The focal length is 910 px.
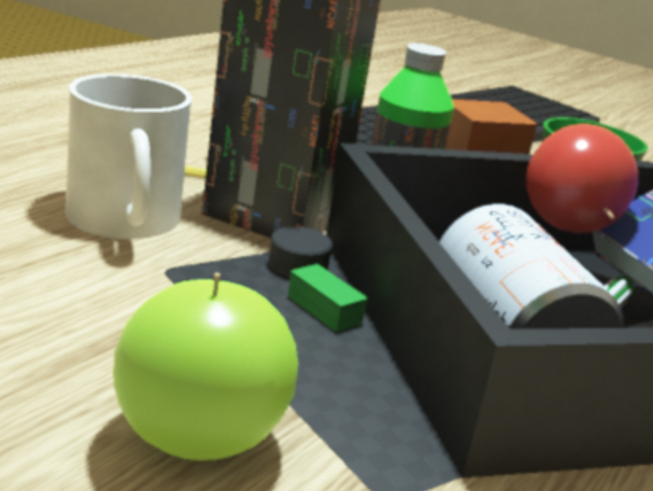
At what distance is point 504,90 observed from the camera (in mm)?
1084

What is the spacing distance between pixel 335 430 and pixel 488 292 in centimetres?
11.7

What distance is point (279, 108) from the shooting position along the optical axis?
61.2cm

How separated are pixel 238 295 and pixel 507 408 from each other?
136 millimetres

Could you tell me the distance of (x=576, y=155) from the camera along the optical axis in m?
0.581

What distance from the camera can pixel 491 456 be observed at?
1.435 ft

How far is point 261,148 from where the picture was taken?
2.062ft

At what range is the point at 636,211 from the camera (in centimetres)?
62.6

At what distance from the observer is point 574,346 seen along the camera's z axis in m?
0.420

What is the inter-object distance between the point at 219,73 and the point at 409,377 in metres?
0.254

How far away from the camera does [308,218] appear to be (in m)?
0.640

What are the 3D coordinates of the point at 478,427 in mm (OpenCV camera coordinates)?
(71, 85, 427)

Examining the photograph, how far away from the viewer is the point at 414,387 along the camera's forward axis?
49.8 centimetres

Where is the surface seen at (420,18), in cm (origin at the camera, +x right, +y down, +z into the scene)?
(15.9, -38.4, 152.6)

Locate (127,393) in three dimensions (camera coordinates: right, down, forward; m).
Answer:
(-0.085, 0.064, 0.395)

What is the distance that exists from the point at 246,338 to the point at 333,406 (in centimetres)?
10.3
